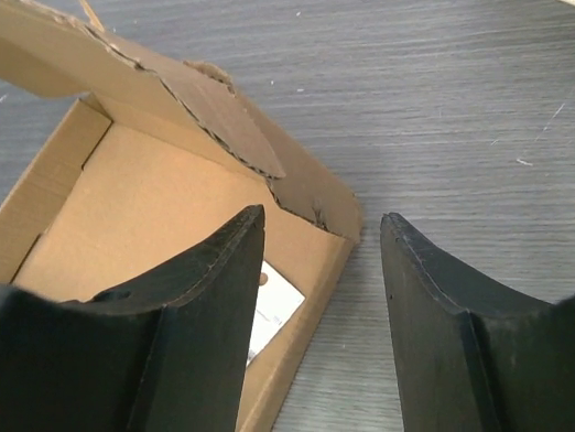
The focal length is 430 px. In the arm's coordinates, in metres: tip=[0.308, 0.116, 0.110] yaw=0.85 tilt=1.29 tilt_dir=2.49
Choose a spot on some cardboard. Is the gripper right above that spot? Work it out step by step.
Cardboard: at (154, 159)
Where the gripper would land: (365, 268)
Offset right in the image ≈ -0.140 m
Offset up in the image ≈ 0.077 m
Image right, in the arm's axes = (cos(yaw), sin(yaw)) = (cos(0.85), sin(0.85)) = (0.660, 0.751)
Image up, in the arm's axes = (-sin(yaw), cos(yaw)) = (-0.751, 0.660)
Move = offset right × image right + offset up × image up = -0.140 × (0.660, 0.751) + 0.077 × (-0.751, 0.660) = (-0.150, -0.054) m
Goal = tip + move = (0.308, 0.116) + (-0.150, -0.054) = (0.158, 0.062) m
Length of the move = √((-0.150)² + (-0.054)²) = 0.159 m
Lined up (within 0.02 m)? 0.159 ≥ 0.02, so no
